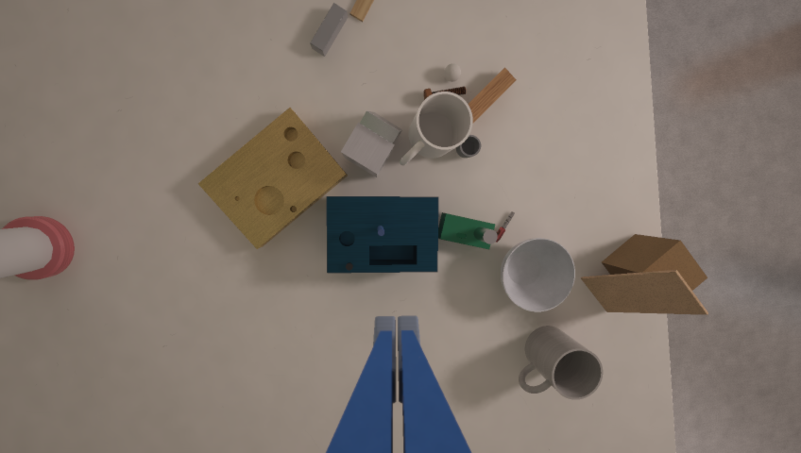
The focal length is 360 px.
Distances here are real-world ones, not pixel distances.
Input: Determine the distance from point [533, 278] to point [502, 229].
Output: 9.8 cm
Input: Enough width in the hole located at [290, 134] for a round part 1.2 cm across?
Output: yes
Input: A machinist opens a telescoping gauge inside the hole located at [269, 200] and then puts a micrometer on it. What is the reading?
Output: 4.2 cm
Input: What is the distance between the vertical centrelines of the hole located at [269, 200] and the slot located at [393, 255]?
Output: 19.0 cm
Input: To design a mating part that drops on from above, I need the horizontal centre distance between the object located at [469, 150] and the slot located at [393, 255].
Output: 19.3 cm
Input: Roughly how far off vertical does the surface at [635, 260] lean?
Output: 0°
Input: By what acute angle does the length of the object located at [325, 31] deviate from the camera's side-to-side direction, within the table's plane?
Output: 59°
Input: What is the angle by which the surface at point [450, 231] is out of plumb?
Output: 90°
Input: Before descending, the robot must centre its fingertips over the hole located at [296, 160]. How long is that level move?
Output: 15.5 cm
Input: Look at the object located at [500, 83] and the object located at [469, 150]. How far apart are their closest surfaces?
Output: 1.1 cm
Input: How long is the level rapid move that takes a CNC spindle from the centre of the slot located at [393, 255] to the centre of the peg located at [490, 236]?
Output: 13.4 cm
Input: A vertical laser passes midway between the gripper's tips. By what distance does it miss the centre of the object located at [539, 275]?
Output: 24.1 cm
